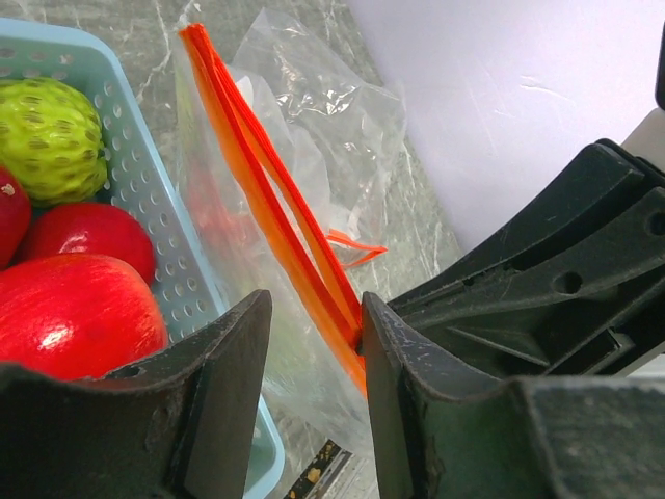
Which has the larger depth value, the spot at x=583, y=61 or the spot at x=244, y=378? The spot at x=583, y=61
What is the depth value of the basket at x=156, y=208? 25.6 centimetres
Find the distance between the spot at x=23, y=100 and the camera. 20.8 centimetres
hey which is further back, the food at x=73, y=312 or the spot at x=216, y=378 The food at x=73, y=312
